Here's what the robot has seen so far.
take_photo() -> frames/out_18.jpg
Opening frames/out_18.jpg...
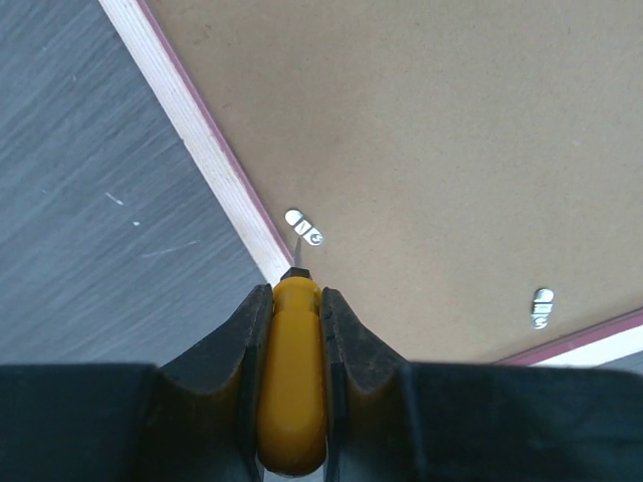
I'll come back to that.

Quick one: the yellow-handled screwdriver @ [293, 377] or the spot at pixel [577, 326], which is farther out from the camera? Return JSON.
{"answer": "spot at pixel [577, 326]"}

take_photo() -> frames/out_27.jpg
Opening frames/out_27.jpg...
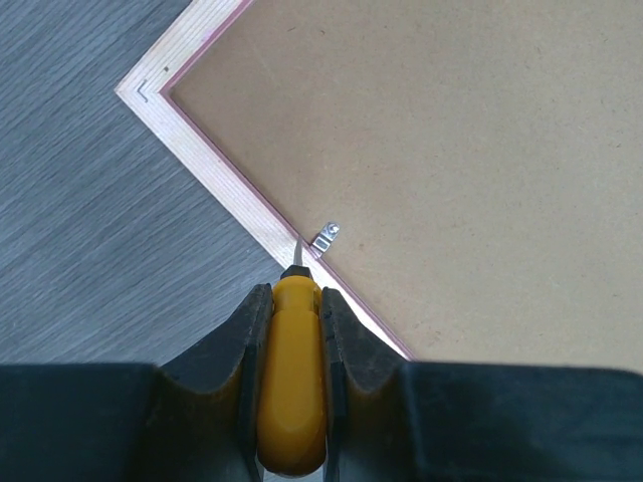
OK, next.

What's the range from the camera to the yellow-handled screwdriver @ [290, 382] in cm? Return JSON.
{"answer_cm": 9.3}

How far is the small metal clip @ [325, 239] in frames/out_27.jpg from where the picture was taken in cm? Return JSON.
{"answer_cm": 22.6}

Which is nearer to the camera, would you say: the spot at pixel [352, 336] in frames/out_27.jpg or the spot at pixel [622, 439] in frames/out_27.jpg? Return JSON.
{"answer": "spot at pixel [622, 439] in frames/out_27.jpg"}

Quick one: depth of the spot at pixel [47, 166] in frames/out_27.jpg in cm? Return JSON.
{"answer_cm": 22.3}

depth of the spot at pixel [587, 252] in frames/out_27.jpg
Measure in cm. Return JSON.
{"answer_cm": 22.9}

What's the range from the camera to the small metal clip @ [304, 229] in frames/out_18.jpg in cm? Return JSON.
{"answer_cm": 22.7}

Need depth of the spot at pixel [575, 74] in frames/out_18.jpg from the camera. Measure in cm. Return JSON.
{"answer_cm": 19.6}

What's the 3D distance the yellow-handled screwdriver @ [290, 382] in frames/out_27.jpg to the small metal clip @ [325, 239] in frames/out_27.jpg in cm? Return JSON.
{"answer_cm": 13.8}

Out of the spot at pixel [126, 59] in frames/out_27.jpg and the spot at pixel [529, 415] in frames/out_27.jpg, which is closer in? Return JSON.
{"answer": "spot at pixel [529, 415] in frames/out_27.jpg"}

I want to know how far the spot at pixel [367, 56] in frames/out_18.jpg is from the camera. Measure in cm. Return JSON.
{"answer_cm": 19.8}

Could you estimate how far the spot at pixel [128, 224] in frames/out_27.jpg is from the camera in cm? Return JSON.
{"answer_cm": 23.3}

